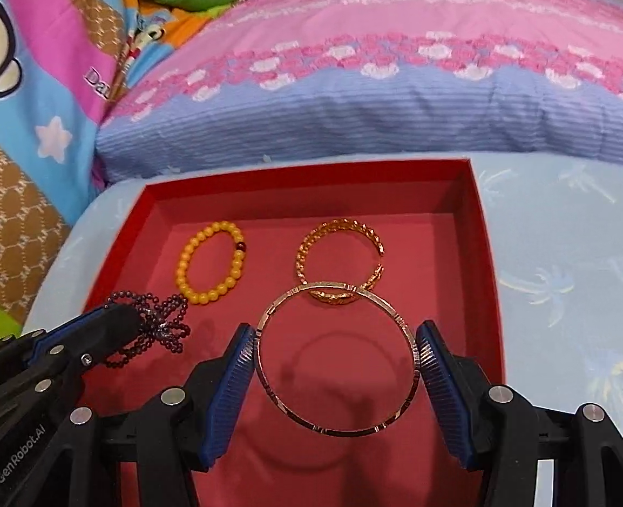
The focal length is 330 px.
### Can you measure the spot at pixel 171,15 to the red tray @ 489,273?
About 0.770 m

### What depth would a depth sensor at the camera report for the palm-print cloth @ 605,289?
About 0.147 m

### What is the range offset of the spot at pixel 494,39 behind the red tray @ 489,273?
About 0.159 m

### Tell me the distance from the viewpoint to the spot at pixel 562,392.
About 0.128 m

